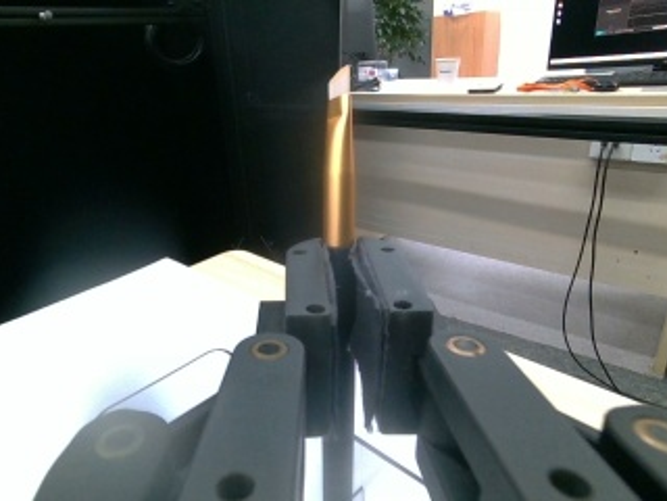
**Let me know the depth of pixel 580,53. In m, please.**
1.431 metres

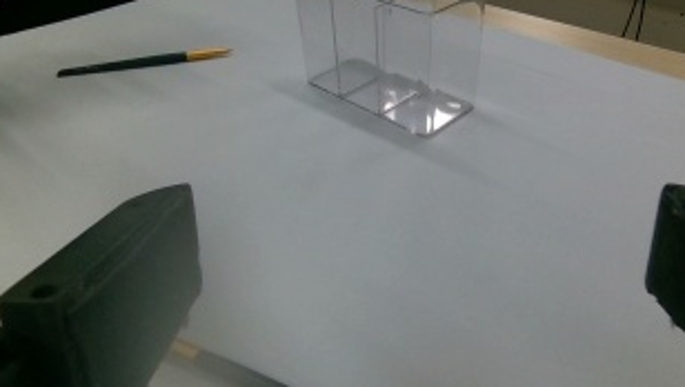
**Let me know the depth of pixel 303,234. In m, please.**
0.262 metres

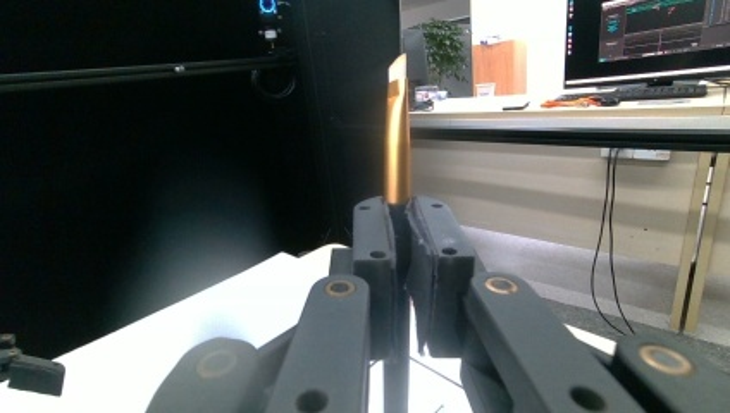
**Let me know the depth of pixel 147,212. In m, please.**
1.194 metres

